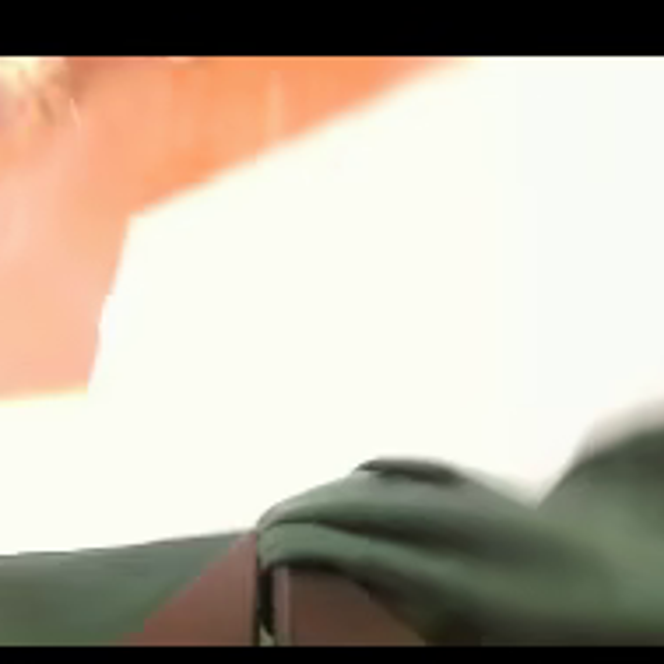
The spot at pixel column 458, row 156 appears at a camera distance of 25 in.
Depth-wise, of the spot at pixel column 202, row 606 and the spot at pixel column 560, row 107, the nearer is the spot at pixel column 202, row 606.
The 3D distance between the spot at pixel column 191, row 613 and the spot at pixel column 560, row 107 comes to 20 in.
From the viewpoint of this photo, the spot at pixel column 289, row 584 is 6 in away.
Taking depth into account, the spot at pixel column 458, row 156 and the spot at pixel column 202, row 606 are 21 in apart.
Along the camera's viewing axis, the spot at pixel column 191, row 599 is 6 in out.
